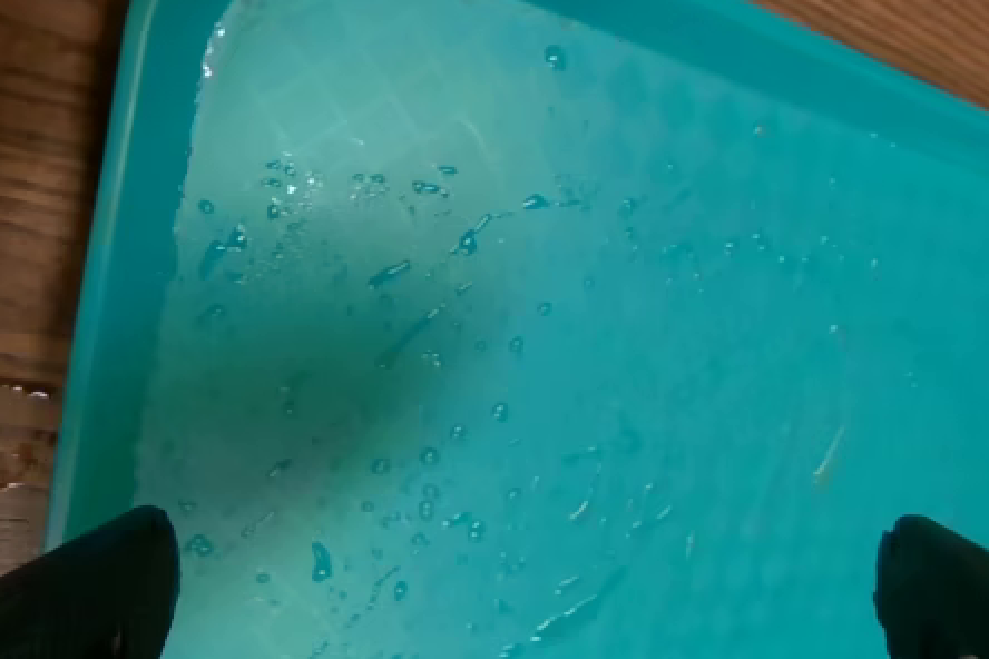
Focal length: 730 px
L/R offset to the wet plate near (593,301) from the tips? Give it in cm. Right 1.8 centimeters.
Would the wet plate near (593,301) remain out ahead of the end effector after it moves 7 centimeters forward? Yep.
